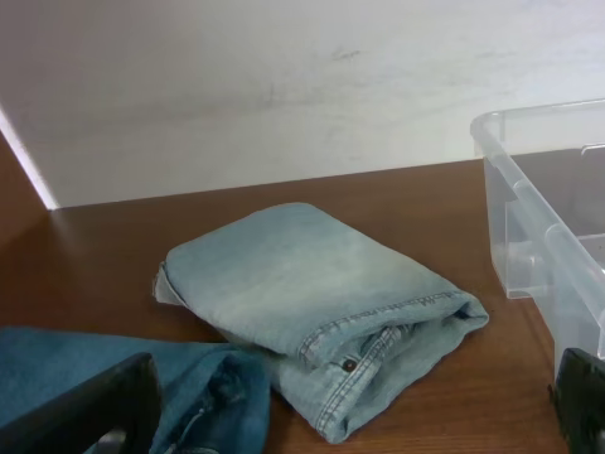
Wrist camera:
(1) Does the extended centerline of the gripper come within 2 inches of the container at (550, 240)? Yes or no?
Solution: No
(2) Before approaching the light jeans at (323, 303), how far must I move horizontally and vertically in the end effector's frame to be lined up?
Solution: Shift 1.1 inches to the left and 4.4 inches down.
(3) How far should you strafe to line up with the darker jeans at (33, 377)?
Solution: Estimate: 8.4 inches to the left.
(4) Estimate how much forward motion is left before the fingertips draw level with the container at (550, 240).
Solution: 4.0 inches more.
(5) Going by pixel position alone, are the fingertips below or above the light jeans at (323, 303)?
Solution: In the image, the fingertips are below the light jeans at (323, 303).
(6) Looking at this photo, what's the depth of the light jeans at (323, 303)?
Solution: Roughly 12.0 inches.
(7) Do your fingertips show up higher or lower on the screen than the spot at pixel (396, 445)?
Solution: In the shot, the fingertips appear higher than the spot at pixel (396, 445).
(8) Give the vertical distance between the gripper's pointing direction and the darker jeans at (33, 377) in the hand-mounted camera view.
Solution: Nudge it 5.2 inches down.
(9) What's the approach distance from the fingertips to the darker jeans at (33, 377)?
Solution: Still 4.8 inches.
